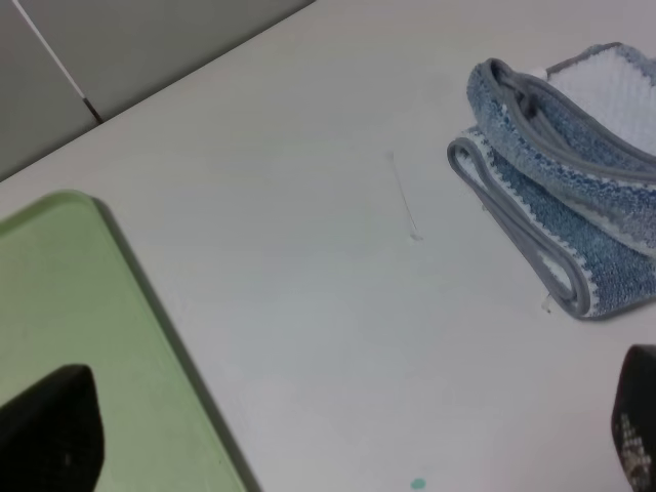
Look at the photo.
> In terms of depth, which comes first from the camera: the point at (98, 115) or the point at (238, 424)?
The point at (238, 424).
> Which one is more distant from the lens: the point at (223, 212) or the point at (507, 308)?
The point at (223, 212).
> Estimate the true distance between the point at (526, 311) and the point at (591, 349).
Roughly 0.048 metres.
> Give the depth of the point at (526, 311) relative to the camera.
Roughly 0.437 metres.
